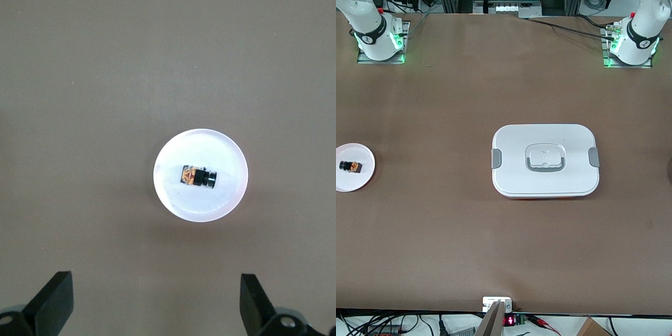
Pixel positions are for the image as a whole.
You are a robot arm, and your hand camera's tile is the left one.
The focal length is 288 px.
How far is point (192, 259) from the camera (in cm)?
60.4
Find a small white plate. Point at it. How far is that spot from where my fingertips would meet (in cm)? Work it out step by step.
Where the fingertips would meet: pixel (159, 280), depth: about 16.4 cm
Small white plate: pixel (198, 209), depth: about 58.3 cm
Forward = object depth - fingertip depth = 58.3 - 16.4 = 41.9 cm
Right of the fingertips: about 5.3 cm
Down from the fingertips: about 0.8 cm
Straight-line distance = sqrt(forward^2 + right^2 + down^2) = sqrt(41.9^2 + 5.3^2 + 0.8^2) = 42.2 cm
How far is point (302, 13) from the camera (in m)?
0.524
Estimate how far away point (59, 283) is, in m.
0.134
